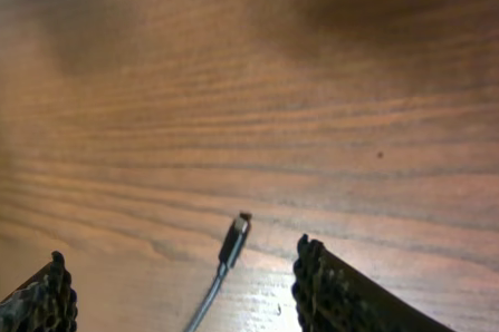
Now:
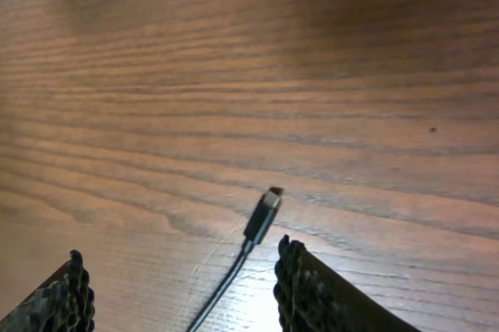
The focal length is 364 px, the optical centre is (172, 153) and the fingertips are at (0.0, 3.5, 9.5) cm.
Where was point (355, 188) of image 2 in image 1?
[315, 212]
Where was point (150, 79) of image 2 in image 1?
[128, 117]
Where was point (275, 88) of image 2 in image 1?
[237, 121]
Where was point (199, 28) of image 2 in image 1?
[167, 69]
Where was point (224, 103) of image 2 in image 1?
[195, 136]
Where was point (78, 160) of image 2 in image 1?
[70, 193]
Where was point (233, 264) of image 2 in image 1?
[211, 287]
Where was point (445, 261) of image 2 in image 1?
[401, 278]
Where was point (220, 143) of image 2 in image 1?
[193, 173]
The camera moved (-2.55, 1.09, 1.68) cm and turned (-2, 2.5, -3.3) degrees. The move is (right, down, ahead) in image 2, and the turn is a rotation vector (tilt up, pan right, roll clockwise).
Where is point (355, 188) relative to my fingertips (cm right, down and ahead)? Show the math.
Same point in image 1: (315, 212)
Lens distortion: small
Corrected for the turn = (315, 212) rotated by (2, -2.5, 3.3) degrees = (293, 206)
Disparity in x = 293 - 355 = -62 px
Pixels from centre = 293 - 172 = 121 px
Depth = (focal length × move right - pixels from centre × move ahead) / disparity = (364 × (-2.55) - 121 × 1.68) / (-62) = (-928.2 - 203.28) / (-62) = -1131.48 / (-62) = 18.2 cm
Right of the camera ≈ 9.3 cm
Down from the camera ≈ 1.8 cm
Offset = (right, down, depth) - fingertips = (9.3, 1.8, 18.2) - (0.0, 3.5, 9.5) = (9.3, -1.7, 8.7) cm
Between the fingers? no
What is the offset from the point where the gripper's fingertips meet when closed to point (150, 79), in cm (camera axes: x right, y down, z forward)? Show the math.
Same point in image 1: (128, 117)
Lens distortion: small
Corrected for the turn = (128, 117) rotated by (2, -2.5, 3.3) degrees = (114, 101)
Disparity in x = 114 - 150 = -36 px
Pixels from centre = 114 - 172 = -58 px
Depth = (focal length × move right - pixels from centre × move ahead) / disparity = (364 × (-2.55) - (-58) × 1.68) / (-36) = (-928.2 - (-97.44)) / (-36) = -830.76 / (-36) = 23.1 cm
Right of the camera = (x - centre x) × depth / focal length = (150 - 172) × 23.1 / 364 = -1.4 cm
Down from the camera = (y - centre y) × depth / focal length = (79 - 153) × 23.1 / 364 = -4.7 cm
Offset = (right, down, depth) - fingertips = (-1.4, -4.7, 23.1) - (0.0, 3.5, 9.5) = (-1.4, -8.2, 13.6) cm
Between the fingers? no
